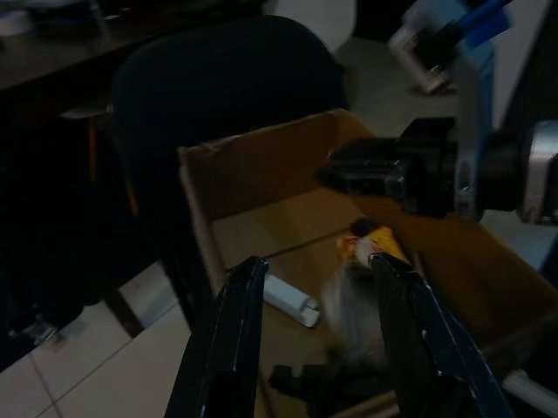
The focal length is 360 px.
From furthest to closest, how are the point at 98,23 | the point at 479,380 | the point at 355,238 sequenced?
the point at 98,23 > the point at 355,238 > the point at 479,380

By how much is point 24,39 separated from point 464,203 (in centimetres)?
96.3

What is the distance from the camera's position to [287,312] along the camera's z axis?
51.3 centimetres

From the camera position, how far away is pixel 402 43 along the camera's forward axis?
7.16 inches

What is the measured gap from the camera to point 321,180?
0.944 ft

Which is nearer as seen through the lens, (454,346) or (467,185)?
(454,346)

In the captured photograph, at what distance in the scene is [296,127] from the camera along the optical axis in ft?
2.031

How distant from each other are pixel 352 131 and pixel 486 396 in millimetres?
587

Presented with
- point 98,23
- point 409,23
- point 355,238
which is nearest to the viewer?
point 409,23

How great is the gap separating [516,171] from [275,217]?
49.7cm

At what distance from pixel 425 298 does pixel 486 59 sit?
0.441 ft

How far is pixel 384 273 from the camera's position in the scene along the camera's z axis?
0.100 m

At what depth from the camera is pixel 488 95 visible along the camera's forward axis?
17.6cm

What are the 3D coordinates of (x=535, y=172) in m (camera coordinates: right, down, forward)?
(0.133, -0.018, 0.184)

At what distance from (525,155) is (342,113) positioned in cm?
46.8

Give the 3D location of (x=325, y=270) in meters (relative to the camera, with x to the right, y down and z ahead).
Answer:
(0.070, 0.100, 0.566)

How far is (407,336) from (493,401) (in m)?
0.020

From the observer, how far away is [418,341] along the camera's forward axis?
0.241 ft

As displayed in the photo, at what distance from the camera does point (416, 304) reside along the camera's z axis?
0.079 metres

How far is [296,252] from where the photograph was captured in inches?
23.67

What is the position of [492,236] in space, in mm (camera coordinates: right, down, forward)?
(226, 31, 380)

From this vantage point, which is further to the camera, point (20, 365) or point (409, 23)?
point (20, 365)

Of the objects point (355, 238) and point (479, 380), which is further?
point (355, 238)
